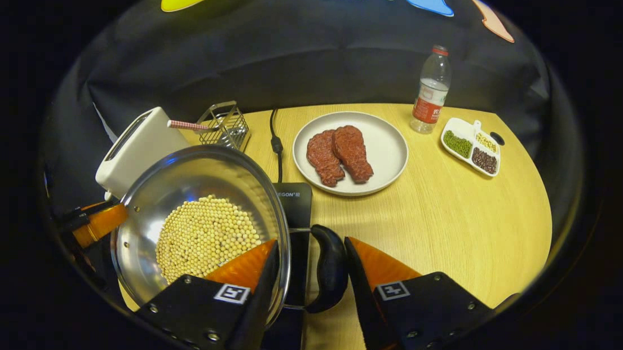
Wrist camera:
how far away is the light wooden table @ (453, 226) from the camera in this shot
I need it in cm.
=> 21.1 centimeters.
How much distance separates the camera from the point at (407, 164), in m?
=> 0.300 meters.
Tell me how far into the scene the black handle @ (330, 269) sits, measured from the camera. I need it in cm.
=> 11.0 centimeters.
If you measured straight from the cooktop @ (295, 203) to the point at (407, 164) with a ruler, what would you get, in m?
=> 0.225 meters.
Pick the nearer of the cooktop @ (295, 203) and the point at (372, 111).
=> The cooktop @ (295, 203).
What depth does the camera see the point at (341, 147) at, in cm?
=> 30.1 centimeters.
